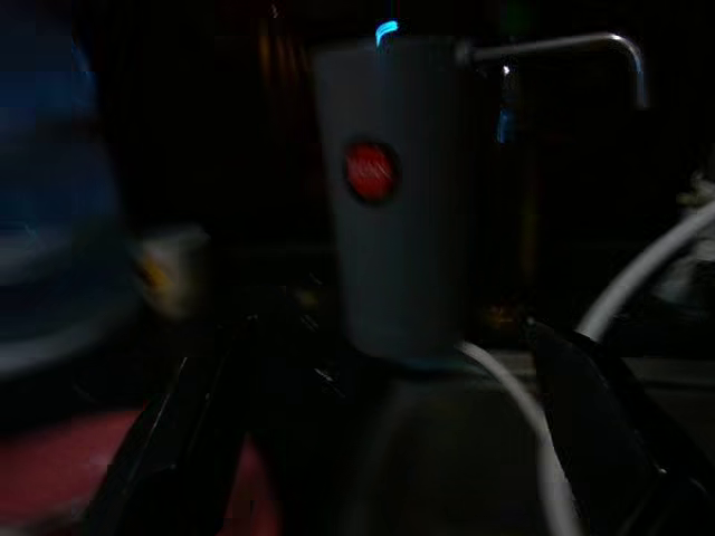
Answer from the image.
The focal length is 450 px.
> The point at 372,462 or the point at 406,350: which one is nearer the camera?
the point at 372,462
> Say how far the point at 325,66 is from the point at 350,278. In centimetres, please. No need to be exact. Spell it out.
seventeen centimetres
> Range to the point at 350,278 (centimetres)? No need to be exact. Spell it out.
thirty-eight centimetres
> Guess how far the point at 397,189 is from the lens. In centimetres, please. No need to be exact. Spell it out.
thirty-three centimetres
